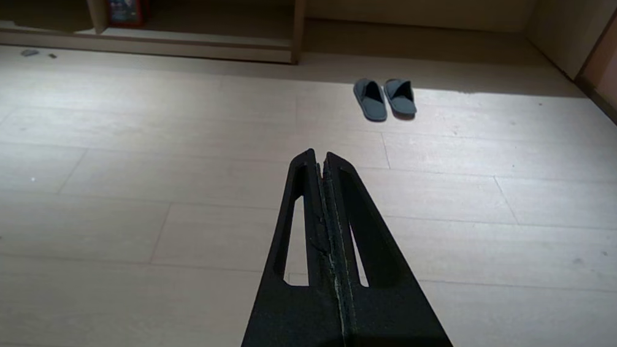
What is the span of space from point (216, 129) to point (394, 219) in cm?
62.8

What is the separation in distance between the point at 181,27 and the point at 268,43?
398 mm

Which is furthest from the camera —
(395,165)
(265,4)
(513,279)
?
(265,4)

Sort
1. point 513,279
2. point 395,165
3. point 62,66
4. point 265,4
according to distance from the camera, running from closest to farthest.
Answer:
point 513,279 < point 395,165 < point 62,66 < point 265,4

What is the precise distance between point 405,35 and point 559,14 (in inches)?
26.77

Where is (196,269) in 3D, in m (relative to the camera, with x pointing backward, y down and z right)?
(-0.866, 0.212, -0.248)

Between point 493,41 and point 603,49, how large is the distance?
19.90 inches

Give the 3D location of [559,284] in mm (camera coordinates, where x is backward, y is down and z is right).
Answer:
(-927, 254, 574)

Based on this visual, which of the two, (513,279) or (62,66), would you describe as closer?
(513,279)

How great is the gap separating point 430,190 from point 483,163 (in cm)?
24.6

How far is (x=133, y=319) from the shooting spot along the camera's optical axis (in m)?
0.76

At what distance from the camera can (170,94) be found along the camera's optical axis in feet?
4.62

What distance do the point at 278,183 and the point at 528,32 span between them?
172.4 cm

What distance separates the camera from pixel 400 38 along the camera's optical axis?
1.96 metres

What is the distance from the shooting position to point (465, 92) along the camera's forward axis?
1.60 m

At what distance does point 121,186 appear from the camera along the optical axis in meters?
1.04

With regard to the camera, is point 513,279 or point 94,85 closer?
point 513,279

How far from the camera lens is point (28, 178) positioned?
1.03 m

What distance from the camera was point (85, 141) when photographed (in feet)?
3.83

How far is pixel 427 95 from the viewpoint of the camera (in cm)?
155.7

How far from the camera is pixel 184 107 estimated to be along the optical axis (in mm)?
1352

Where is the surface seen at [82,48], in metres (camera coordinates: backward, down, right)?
(-1.598, -0.520, -0.936)
